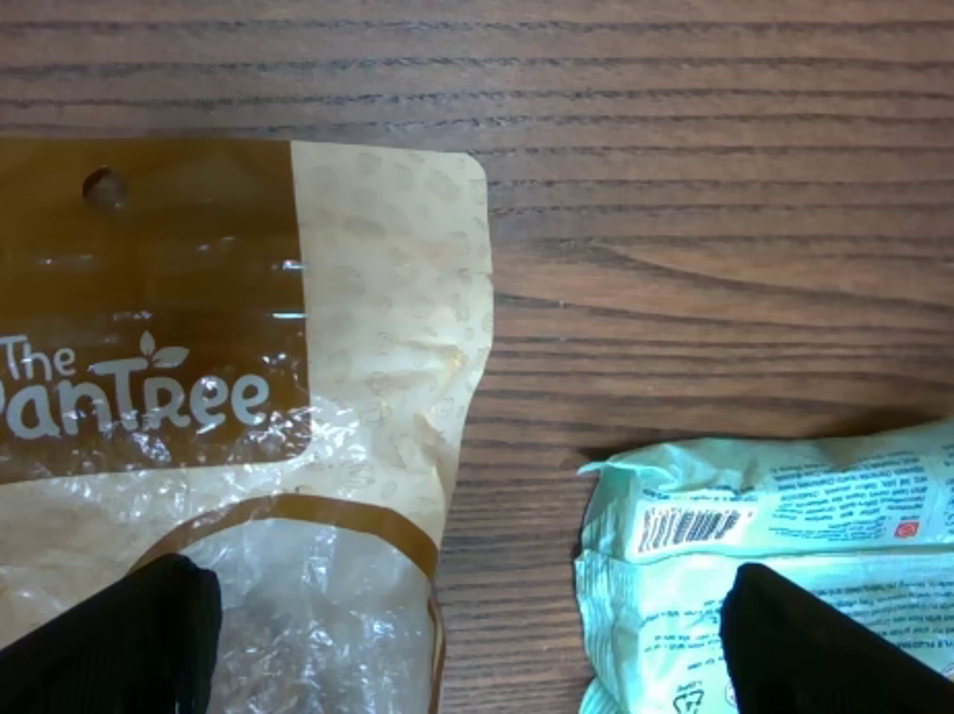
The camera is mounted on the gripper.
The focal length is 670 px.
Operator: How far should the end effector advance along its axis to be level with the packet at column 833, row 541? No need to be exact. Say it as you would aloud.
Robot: fifty-nine millimetres
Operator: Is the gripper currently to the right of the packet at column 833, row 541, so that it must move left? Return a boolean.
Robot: false
